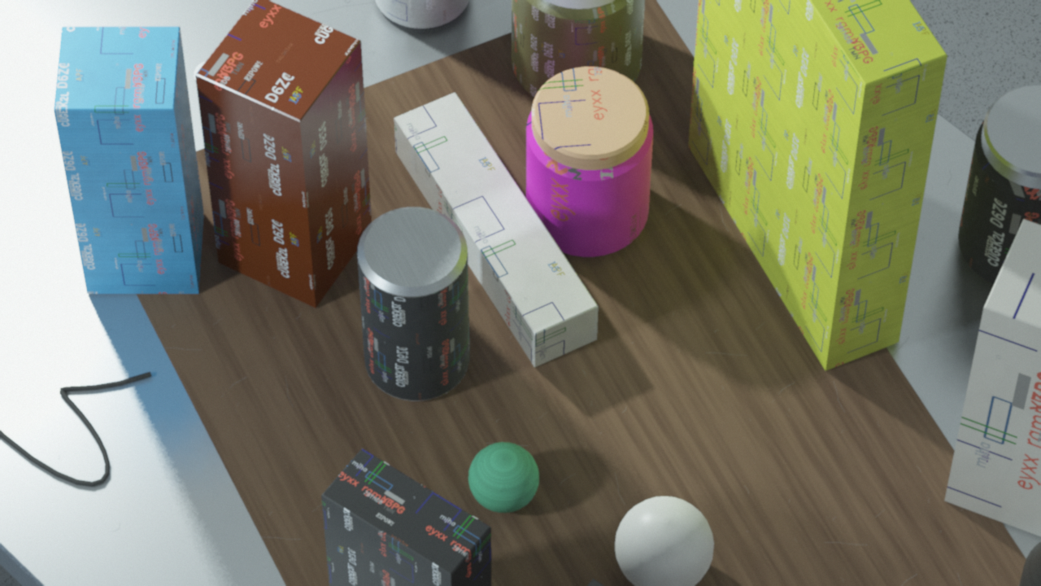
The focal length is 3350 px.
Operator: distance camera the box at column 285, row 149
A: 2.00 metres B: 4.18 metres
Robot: A
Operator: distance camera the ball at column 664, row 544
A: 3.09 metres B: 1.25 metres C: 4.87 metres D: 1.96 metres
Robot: D
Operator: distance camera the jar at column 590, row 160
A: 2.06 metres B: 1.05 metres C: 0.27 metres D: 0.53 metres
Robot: A
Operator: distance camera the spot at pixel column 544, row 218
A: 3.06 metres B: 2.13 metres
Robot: B
